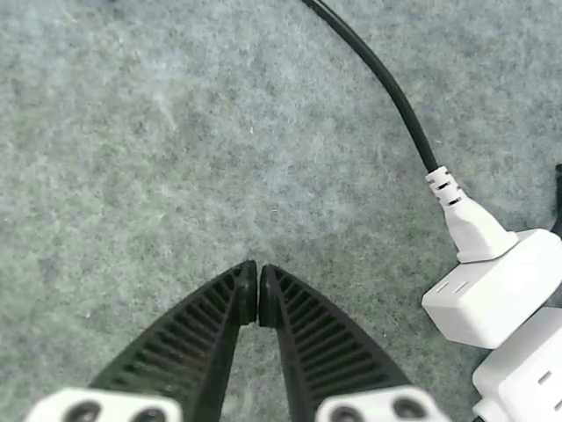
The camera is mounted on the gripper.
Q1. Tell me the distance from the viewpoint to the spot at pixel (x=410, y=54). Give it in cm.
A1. 17.5 cm

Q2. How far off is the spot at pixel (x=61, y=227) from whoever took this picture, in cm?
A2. 14.0 cm

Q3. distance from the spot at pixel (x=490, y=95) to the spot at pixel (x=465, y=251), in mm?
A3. 75 mm

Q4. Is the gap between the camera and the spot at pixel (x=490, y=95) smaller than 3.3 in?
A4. no

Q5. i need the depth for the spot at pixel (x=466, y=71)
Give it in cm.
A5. 18.0 cm

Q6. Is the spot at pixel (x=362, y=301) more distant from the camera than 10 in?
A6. no

